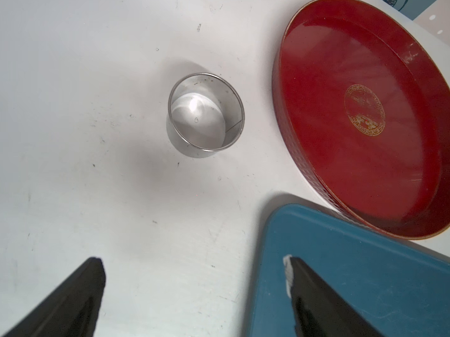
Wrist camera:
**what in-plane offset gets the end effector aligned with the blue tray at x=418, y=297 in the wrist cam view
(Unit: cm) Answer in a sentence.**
It needs 24.6 cm right and 15.9 cm down.

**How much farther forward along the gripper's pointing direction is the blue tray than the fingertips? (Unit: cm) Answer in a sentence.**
It's 7.6 cm.

